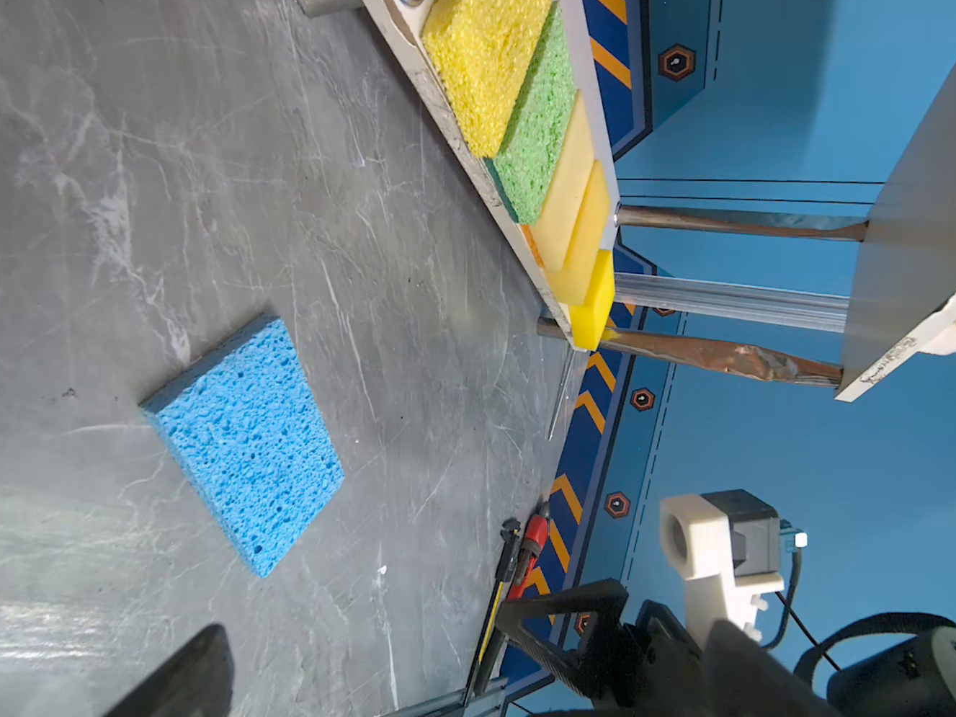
- Two claims: the blue sponge near (235, 416) is to the left of the bright yellow block near (570, 282), or the blue sponge near (235, 416) is to the right of the bright yellow block near (570, 282), from the camera's view. Which direction appears in the false claim: left or right?
1. right
2. left
- 1
- To back off from the bright yellow block near (570, 282), should the gripper head right or left in the camera's view?
1. left
2. right
- 1
- Which way in the image should the blue sponge near (235, 416) be dragged so it ends up nearer the green sponge near (522, 164), right or left?
1. right
2. left
- 1
- Which statement about distance from the camera is false: the blue sponge near (235, 416) is nearer or the bright yellow block near (570, 282) is nearer?
1. the blue sponge is nearer
2. the bright yellow block is nearer
- 2
- In a camera coordinate system whose z axis points into the scene, would the bright yellow block near (570, 282) sit at a higher z than the blue sponge near (235, 416)?
1. yes
2. no
- 1
